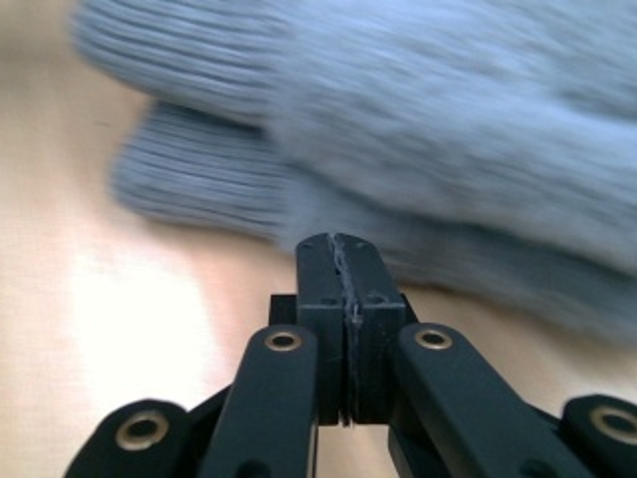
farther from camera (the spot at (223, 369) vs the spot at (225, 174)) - the spot at (225, 174)
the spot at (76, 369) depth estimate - 0.122 metres
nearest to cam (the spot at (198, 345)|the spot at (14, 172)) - the spot at (198, 345)
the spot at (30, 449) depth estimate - 0.111 metres
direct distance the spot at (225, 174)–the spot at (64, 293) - 0.065 metres
